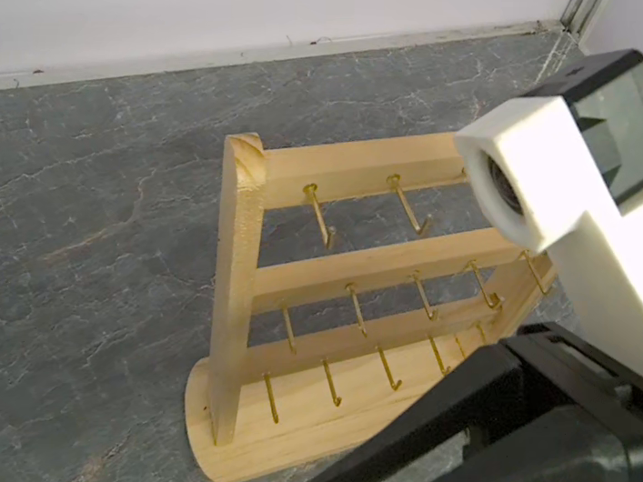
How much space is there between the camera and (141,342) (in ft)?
1.658

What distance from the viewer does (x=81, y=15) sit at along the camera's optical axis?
0.630 meters

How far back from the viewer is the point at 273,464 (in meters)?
0.458

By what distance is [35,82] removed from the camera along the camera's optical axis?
0.632 m

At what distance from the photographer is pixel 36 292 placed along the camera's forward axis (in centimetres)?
51.6

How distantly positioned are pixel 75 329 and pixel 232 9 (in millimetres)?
364

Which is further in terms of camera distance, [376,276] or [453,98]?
[453,98]

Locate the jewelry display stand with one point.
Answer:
[256, 252]

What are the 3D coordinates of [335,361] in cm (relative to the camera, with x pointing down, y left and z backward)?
(7.6, -1.2, -43.1)

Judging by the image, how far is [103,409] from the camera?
474mm

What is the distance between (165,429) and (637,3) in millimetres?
776

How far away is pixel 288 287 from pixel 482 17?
638 mm

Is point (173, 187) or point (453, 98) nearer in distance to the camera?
point (173, 187)

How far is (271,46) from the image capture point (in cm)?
74.3

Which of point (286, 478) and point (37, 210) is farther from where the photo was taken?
point (37, 210)

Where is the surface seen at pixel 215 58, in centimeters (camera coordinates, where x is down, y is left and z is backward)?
(-19.3, 11.5, -69.0)

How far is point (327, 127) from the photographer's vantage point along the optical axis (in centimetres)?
66.3

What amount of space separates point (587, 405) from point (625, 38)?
838mm
